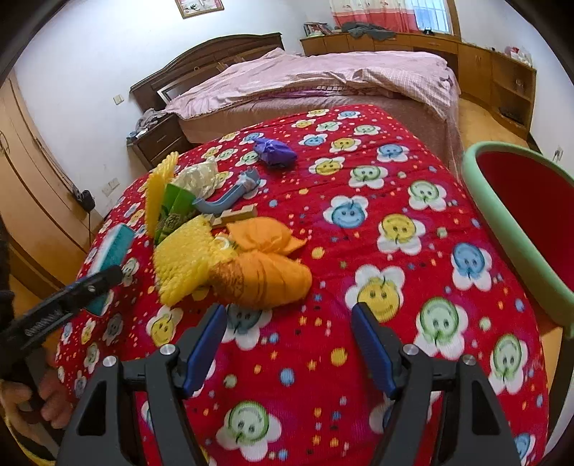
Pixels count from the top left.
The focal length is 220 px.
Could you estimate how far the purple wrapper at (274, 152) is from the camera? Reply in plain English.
About 218 millimetres.

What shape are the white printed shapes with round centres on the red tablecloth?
They are shaped like flowers with rounded petals.

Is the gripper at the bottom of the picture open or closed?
The gripper is open, with a wide gap between its two black fingers.

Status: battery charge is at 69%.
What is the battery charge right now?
The battery charge is at 69%.

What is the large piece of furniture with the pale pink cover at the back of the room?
It is a bed.

